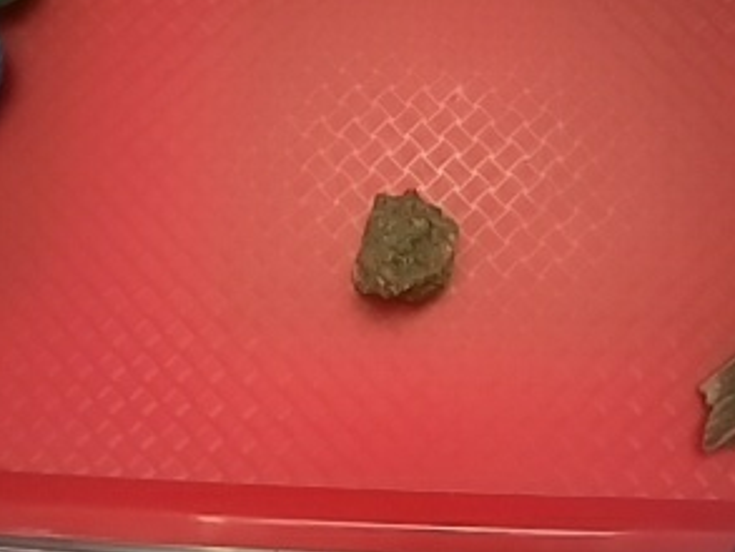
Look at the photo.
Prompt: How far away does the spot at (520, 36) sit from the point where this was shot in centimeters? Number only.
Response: 30.1

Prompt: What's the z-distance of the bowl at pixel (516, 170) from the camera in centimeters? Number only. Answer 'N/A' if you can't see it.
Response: N/A

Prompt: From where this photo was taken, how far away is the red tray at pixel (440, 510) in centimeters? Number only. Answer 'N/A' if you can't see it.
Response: 27.3

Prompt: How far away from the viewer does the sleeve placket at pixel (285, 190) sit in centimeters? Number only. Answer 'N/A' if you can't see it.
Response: N/A

